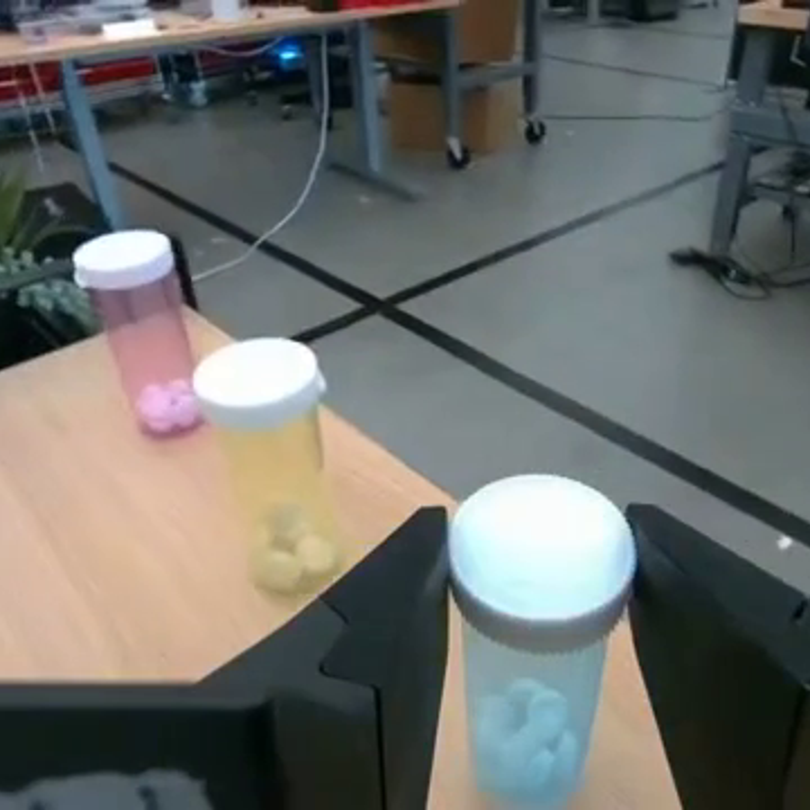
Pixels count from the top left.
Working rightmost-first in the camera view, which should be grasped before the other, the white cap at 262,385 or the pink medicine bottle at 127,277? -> the white cap
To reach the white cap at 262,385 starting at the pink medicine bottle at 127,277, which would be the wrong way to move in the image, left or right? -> left
